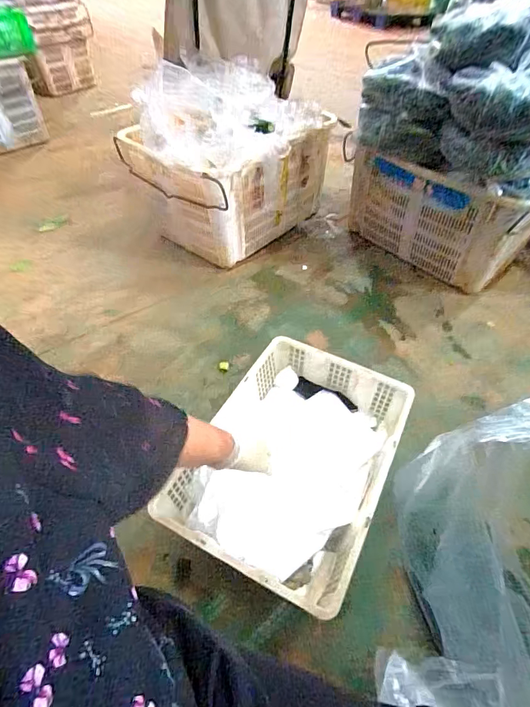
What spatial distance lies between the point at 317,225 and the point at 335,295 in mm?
404

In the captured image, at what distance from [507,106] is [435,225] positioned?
1.255 ft

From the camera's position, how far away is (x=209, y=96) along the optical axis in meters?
0.997

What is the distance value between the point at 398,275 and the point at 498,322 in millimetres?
374

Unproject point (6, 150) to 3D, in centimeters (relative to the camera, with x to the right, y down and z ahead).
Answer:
(-122.7, -96.7, 191.2)

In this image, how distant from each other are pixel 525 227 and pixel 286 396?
2.961 feet

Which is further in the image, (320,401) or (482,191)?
(482,191)

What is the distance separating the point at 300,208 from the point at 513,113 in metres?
0.802

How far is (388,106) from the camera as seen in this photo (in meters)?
1.065

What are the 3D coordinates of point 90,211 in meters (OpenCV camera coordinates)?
(-0.772, -0.636, 1.751)

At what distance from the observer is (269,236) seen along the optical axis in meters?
1.417

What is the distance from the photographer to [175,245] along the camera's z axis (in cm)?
140.4

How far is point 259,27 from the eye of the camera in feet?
4.884

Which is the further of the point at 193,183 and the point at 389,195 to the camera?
the point at 389,195

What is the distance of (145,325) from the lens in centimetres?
116.4

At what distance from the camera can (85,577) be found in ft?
0.548

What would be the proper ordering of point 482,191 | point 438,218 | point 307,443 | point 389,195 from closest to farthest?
1. point 307,443
2. point 482,191
3. point 438,218
4. point 389,195

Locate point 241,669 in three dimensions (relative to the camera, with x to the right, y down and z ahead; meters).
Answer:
(-0.018, 0.252, 0.290)

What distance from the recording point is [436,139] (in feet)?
3.380

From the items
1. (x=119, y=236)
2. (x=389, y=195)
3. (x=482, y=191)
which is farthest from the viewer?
(x=119, y=236)

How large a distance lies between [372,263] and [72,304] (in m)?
1.040

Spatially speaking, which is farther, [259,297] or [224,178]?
[259,297]

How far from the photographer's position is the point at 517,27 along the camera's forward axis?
864 mm
